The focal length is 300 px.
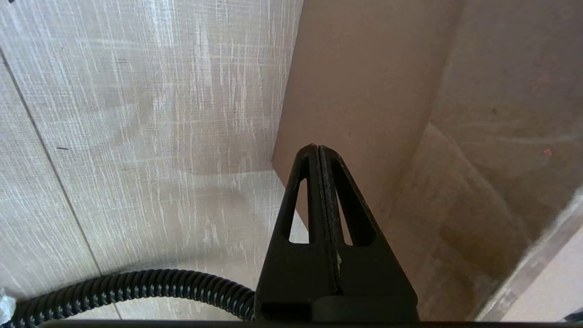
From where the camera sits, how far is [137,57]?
0.522 ft

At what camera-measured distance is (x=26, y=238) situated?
0.195 meters

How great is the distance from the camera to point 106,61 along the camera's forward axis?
154mm

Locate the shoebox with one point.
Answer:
(364, 82)

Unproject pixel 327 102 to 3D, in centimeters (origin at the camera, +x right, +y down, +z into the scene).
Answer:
(2.0, -3.5, 16.0)

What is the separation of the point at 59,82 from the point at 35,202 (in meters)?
0.083

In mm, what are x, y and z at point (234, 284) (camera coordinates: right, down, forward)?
(-43, 90, 227)

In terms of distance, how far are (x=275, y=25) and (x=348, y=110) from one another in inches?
3.07

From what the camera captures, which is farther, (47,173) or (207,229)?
(207,229)

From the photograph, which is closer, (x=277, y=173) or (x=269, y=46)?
(x=269, y=46)

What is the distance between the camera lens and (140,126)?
0.183 meters

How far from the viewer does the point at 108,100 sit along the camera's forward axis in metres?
0.166

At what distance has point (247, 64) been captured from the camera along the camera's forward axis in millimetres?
187

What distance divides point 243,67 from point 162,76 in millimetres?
48

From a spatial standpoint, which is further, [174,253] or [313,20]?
[174,253]

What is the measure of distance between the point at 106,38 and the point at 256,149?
0.386ft

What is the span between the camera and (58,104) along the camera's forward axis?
0.156 m

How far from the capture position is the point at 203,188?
23.3 centimetres
